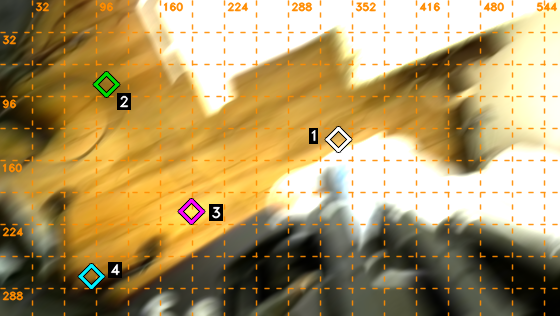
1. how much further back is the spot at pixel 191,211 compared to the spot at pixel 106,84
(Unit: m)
0.26m
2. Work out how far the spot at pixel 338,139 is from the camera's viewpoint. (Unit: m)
1.47m
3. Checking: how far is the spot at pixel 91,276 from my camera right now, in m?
1.56m
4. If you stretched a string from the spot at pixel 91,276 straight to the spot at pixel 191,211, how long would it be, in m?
0.50m
